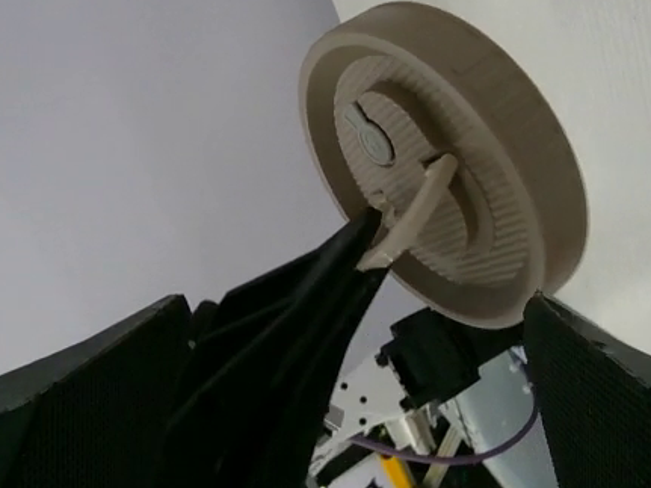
Depth to point (x=129, y=450), please.
A) 11 centimeters B) 6 centimeters
-> A)
Depth to point (x=404, y=432), please.
A) 46 centimeters B) 84 centimeters C) 152 centimeters
-> C)
Depth to point (x=629, y=62), please.
A) 29 centimeters B) 14 centimeters
-> A)
Depth to point (x=62, y=17), please.
A) 37 centimeters B) 20 centimeters C) 66 centimeters
-> C)
Depth to point (x=370, y=405), please.
A) 199 centimeters B) 55 centimeters C) 376 centimeters D) 105 centimeters
-> B)
Depth to point (x=327, y=151), please.
A) 47 centimeters B) 22 centimeters C) 32 centimeters D) 15 centimeters
-> B)
Find the real distance, not the image one, between point (x=129, y=450) and point (x=62, y=17).
A) 67 centimeters B) 101 centimeters
-> A)
